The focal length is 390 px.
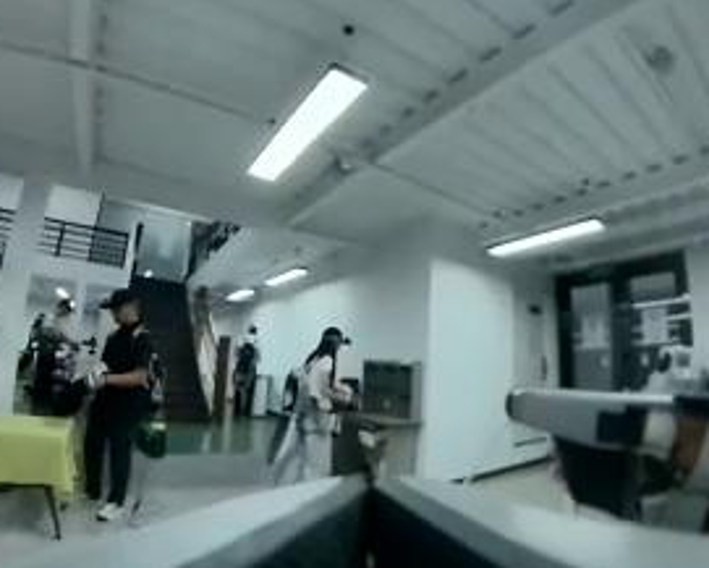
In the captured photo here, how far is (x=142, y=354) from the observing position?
2.691 metres

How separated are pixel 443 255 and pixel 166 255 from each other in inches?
214.03

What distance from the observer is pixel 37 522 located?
1.987 metres

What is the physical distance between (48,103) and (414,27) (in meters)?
2.807

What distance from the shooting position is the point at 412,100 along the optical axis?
2586mm

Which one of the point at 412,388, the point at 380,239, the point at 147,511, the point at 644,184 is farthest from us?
the point at 380,239

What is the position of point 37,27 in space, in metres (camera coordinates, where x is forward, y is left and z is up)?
(1.772, 1.930, 1.578)

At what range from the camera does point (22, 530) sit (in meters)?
1.824

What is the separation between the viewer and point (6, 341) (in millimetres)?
2712

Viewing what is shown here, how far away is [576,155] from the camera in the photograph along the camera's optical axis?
302.9cm

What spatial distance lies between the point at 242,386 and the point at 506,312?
392.6 cm

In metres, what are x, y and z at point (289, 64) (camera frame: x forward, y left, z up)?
(2.276, 0.409, 1.385)

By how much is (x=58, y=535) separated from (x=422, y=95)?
3.755 meters

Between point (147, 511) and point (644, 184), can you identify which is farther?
point (644, 184)

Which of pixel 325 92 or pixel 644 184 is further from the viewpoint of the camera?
pixel 644 184

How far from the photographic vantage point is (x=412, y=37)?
202.7 centimetres

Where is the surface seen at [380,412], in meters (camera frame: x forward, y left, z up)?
(4.399, -0.303, -1.478)

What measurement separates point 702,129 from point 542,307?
3447 millimetres

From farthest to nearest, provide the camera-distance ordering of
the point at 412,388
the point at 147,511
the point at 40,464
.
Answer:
the point at 412,388 > the point at 147,511 > the point at 40,464

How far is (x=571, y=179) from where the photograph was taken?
3.423 meters

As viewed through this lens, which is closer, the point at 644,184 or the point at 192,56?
the point at 192,56

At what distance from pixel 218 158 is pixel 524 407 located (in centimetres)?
365.9

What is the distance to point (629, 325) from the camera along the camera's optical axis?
4.718m
